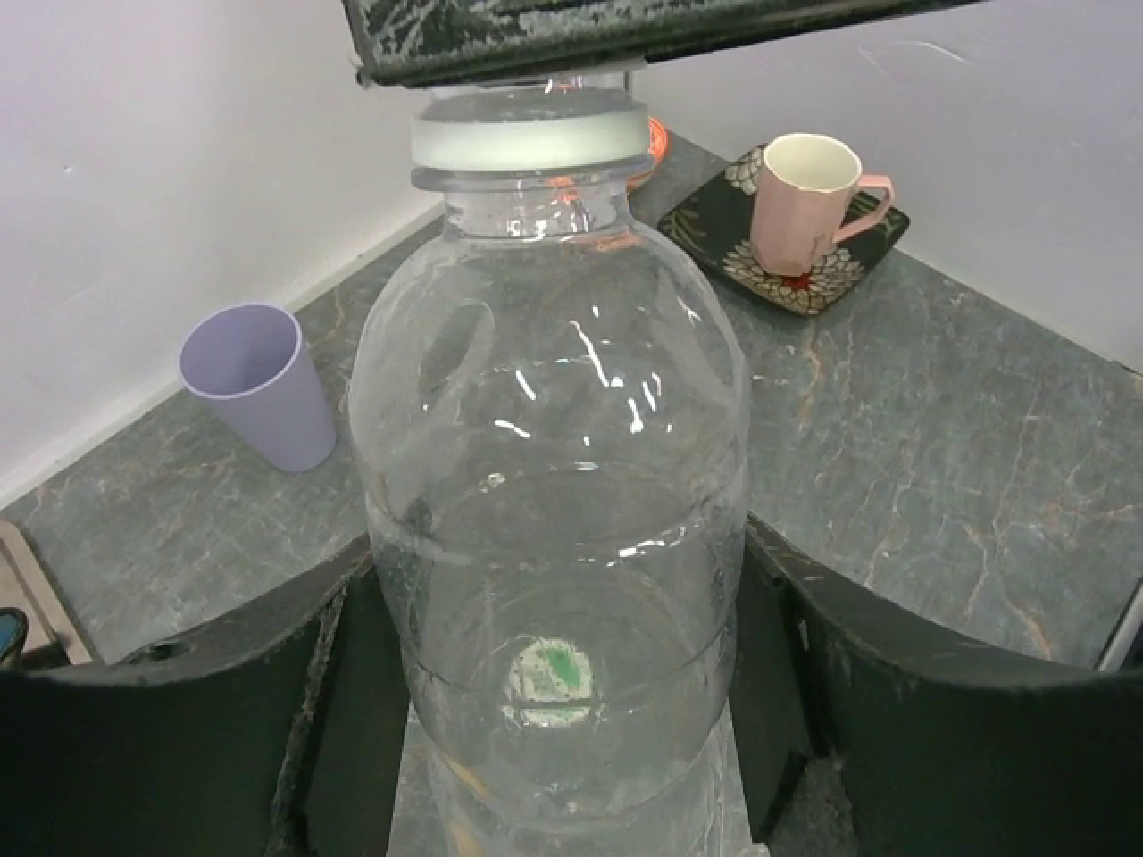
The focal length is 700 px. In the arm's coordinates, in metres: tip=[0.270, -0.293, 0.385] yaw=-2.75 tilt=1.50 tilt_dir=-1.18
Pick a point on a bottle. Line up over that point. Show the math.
Bottle: pixel (549, 388)
Spot straight below the gripper: (574, 518)
Offset right in the picture ≈ 0.000 m
Offset up in the picture ≈ -0.018 m, ignoring height (the point only appears above the landing spot because of the viewpoint)
Picture right, in the arm's axes = (cos(yaw), sin(yaw)) = (cos(-2.75), sin(-2.75)) = (-0.924, -0.382)
Picture up, in the arm's axes = (-sin(yaw), cos(yaw)) = (0.382, -0.924)
Move = offset right × picture right + offset up × picture up = 0.000 × (-0.924, -0.382) + (-0.018) × (0.382, -0.924) = (-0.007, 0.017) m
New position = tip + move = (0.270, -0.293) + (-0.007, 0.017) = (0.263, -0.276) m
Distance to move = √((-0.007)² + 0.017²) = 0.018 m
Lined up before the move (within 0.02 m)? 0.018 < 0.02, so yes
